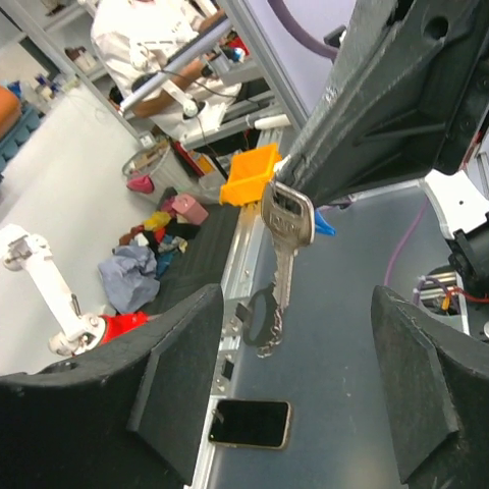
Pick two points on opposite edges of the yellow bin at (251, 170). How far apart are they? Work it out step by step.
Real size ≈ 16.9 cm
Edges: (233, 205), (262, 147)
Size in the image = √((262 - 233)² + (205 - 147)²) = 65 px
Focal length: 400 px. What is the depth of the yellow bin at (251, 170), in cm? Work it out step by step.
Depth = focal length × real size / size in the image = 400 × 16.9 / 65 = 104.0 cm
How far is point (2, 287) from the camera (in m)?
1.819
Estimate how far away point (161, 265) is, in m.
2.465
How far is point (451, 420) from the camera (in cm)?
7.0
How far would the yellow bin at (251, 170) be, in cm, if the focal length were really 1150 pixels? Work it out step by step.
Depth = focal length × real size / size in the image = 1150 × 16.9 / 65 = 299.0 cm
